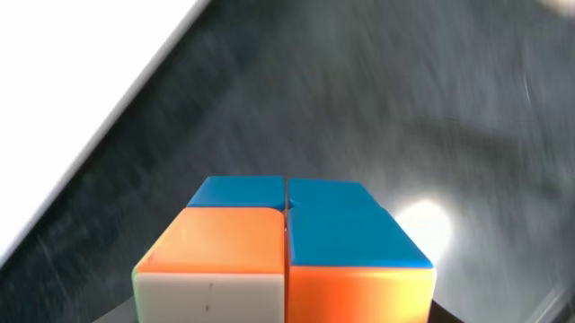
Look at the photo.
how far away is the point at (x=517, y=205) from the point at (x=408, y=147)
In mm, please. 109
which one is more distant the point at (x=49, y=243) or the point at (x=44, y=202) point at (x=49, y=243)
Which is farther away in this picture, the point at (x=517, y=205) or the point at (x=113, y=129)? point at (x=113, y=129)
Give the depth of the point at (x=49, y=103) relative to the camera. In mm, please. 227
